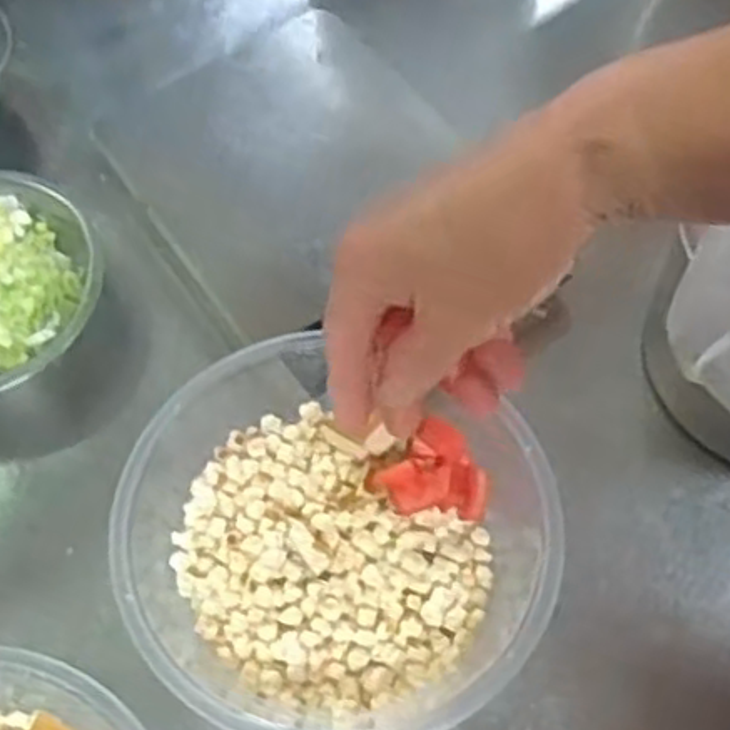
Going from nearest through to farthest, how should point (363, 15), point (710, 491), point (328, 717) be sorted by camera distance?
point (328, 717)
point (710, 491)
point (363, 15)

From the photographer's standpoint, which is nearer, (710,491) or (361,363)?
(361,363)

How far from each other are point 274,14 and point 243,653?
39.0cm

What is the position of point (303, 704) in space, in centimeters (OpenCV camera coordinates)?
(-2.5, 13.5, 40.0)

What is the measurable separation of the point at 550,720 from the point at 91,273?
29.5cm

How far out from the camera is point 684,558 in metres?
0.46

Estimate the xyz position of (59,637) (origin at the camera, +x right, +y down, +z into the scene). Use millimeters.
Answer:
(-134, 119, 435)

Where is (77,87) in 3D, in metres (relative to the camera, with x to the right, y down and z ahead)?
(-0.168, -0.162, 0.600)

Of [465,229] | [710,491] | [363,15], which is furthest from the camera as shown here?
[363,15]

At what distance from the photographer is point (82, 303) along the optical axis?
1.624ft

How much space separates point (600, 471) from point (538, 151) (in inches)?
8.43

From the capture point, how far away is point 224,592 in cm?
41.4

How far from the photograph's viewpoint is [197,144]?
0.56 meters

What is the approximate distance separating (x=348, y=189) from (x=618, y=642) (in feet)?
0.87

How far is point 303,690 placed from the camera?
15.85 inches

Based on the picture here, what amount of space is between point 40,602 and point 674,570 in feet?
0.92

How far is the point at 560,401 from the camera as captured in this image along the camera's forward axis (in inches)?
19.30

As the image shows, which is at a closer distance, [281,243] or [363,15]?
[281,243]

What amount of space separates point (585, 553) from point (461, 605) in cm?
7.6

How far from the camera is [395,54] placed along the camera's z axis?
23.62 inches

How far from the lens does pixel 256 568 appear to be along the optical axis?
414 mm

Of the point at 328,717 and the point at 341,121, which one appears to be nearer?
the point at 328,717

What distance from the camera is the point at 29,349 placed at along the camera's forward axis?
486mm
